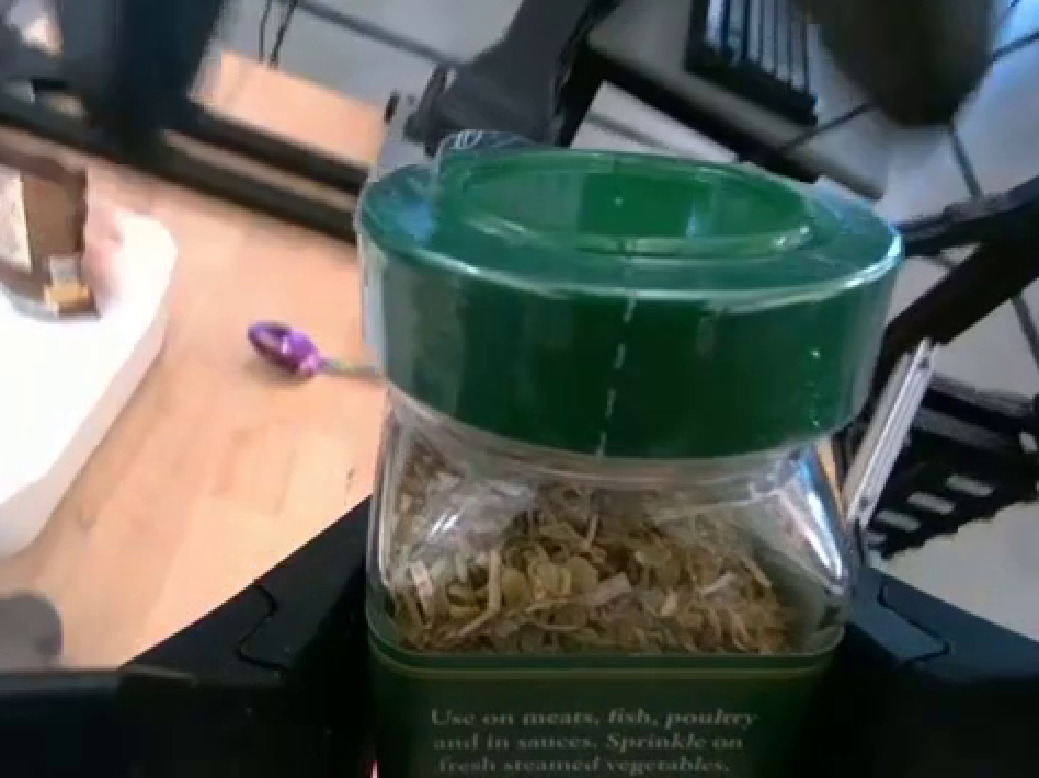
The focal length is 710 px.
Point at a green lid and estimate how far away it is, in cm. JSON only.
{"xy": [625, 299], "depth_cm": 4.3}
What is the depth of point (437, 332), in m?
0.05
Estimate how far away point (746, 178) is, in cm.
6.5
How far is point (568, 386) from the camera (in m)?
0.05
